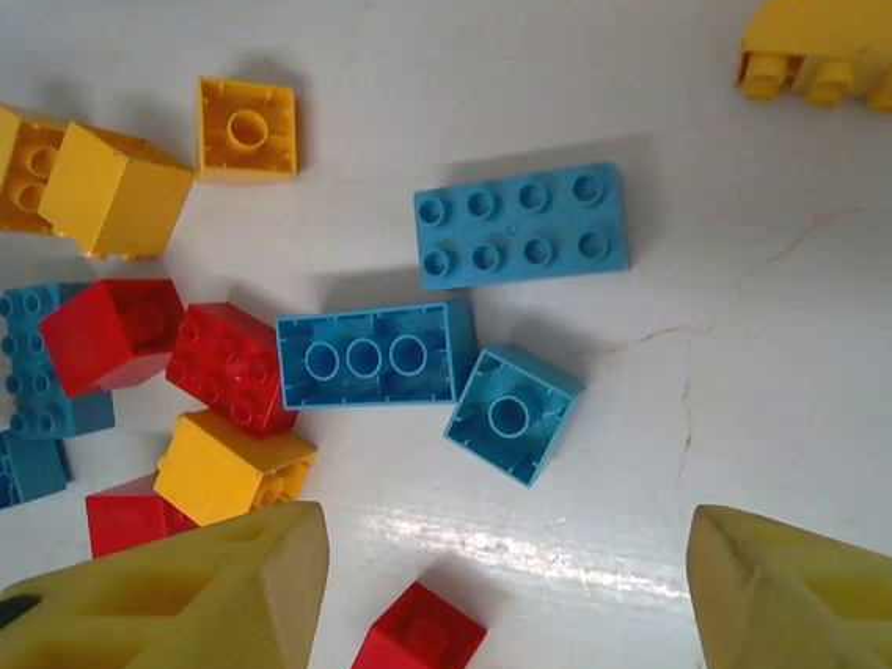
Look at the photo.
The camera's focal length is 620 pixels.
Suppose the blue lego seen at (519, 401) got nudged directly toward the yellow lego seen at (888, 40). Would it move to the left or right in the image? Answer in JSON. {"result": "right"}
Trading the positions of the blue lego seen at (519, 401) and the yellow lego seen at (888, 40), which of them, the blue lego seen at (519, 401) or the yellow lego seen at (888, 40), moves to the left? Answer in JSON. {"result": "the yellow lego"}
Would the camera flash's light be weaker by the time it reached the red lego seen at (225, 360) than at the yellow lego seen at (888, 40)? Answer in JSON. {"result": "yes"}
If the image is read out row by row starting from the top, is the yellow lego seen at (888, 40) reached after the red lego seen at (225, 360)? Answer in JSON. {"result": "no"}
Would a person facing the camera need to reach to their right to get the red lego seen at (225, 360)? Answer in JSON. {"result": "yes"}
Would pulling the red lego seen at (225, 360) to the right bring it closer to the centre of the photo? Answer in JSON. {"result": "yes"}
